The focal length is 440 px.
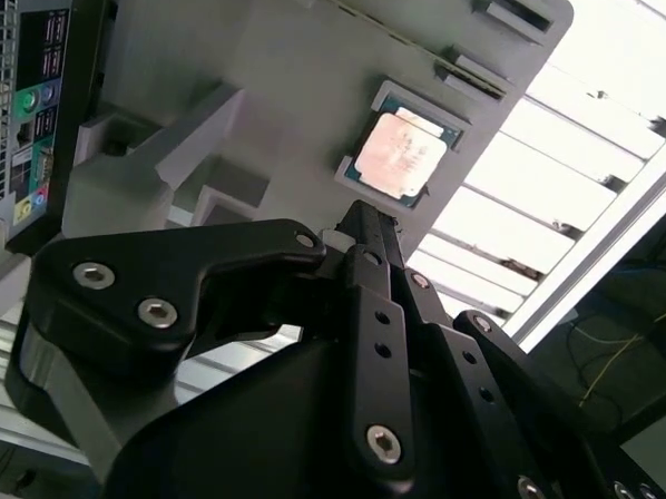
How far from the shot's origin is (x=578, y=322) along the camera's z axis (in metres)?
1.355

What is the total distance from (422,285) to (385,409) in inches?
2.49

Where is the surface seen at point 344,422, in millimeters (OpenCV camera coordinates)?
(2, 25, 63)

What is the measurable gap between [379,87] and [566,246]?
171 millimetres

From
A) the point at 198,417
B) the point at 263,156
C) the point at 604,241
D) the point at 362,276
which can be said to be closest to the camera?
the point at 198,417

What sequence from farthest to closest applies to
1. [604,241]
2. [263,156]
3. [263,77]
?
[604,241] → [263,156] → [263,77]

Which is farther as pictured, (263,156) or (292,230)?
(263,156)

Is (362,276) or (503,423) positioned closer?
(503,423)

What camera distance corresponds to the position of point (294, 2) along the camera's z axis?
0.227m

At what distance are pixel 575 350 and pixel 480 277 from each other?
4.355 feet

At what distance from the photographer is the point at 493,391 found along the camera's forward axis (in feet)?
0.281

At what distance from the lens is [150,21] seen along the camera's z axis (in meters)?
0.236

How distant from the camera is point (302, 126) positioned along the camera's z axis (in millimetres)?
261

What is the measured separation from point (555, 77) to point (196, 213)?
21.7 centimetres

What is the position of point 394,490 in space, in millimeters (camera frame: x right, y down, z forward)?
(8, 32, 57)

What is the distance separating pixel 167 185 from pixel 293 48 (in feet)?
0.430

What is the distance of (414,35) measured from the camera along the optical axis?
232 millimetres

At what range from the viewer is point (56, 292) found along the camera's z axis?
0.217ft

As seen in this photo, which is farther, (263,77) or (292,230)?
(263,77)

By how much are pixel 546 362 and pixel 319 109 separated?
1470 millimetres

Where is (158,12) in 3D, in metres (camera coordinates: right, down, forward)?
(-0.093, -0.126, 0.233)

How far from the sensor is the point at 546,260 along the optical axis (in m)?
0.308

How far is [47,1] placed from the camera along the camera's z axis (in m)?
0.206
